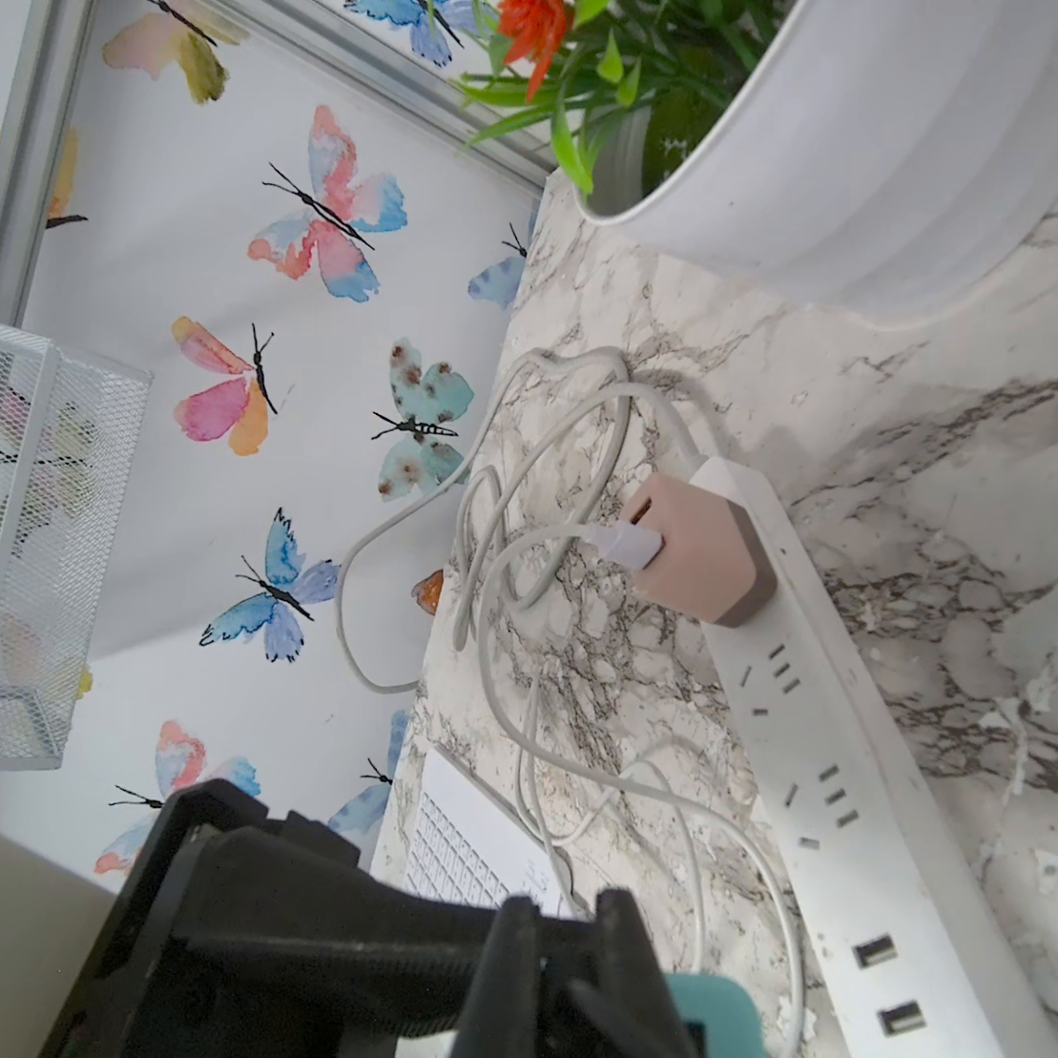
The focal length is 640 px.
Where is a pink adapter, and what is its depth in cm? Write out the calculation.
Position in the image: (695, 545)
Opposite edges: (674, 611), (721, 496)
Apparent size = sqrt((721 - 674)^2 + (611 - 496)^2) = 124 px
Actual size: about 4.3 cm
Distance = focal length * actual size / apparent size = 640 * 4.3 / 124 = 22.2 cm
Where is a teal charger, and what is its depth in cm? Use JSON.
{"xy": [723, 1041], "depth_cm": 8.3}
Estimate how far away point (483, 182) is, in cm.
65.2
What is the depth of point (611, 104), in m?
0.18
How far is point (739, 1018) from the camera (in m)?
0.09
